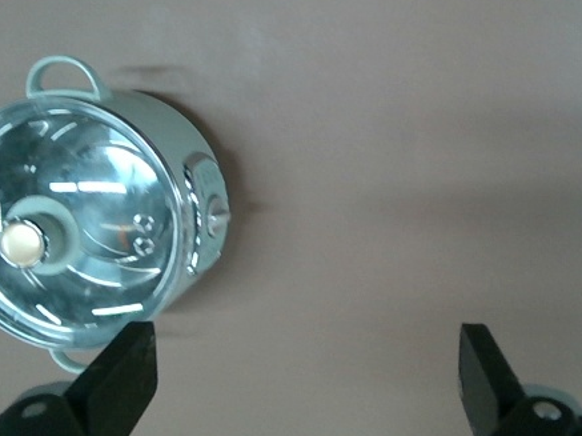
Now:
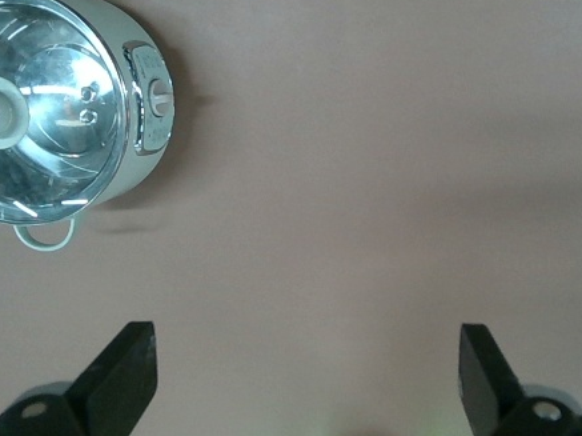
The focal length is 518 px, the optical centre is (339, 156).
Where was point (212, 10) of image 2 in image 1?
[273, 113]
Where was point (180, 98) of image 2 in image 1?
[233, 205]
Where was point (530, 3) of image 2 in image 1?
out of view
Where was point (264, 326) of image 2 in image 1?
out of view
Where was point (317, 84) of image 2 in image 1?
[380, 199]
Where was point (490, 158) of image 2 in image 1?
[562, 288]
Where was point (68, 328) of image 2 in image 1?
hidden
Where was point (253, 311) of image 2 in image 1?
[292, 431]
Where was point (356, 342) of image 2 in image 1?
out of view
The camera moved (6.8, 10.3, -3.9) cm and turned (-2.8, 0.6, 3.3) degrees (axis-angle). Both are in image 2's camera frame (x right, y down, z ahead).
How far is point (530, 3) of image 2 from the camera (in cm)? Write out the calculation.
Match in image 1: out of view, so can't triangulate
Depth by eye ≈ 58.8 cm
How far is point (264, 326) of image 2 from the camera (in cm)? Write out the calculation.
Match in image 1: out of view, so can't triangulate
Depth by eye ≈ 68.1 cm
